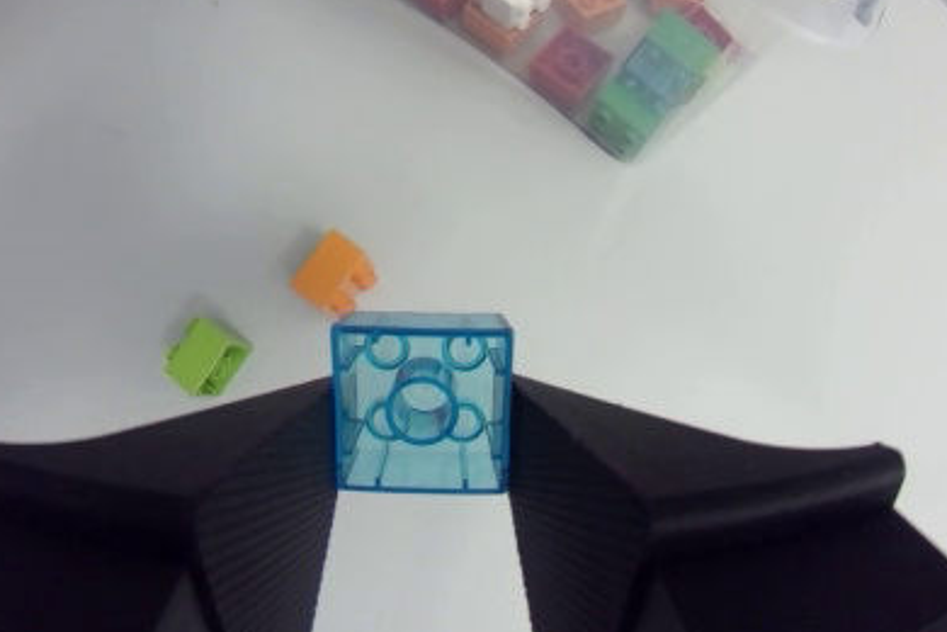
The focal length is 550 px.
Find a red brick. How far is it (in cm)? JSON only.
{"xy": [566, 71], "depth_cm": 24.2}
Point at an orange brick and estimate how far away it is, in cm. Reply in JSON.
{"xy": [588, 1], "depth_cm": 18.6}
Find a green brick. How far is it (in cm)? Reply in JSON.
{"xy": [205, 358], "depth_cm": 22.3}
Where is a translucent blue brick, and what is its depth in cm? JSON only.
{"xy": [421, 363], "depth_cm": 9.7}
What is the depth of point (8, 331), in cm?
26.1
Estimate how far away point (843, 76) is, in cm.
28.8
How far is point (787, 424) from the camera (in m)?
0.233
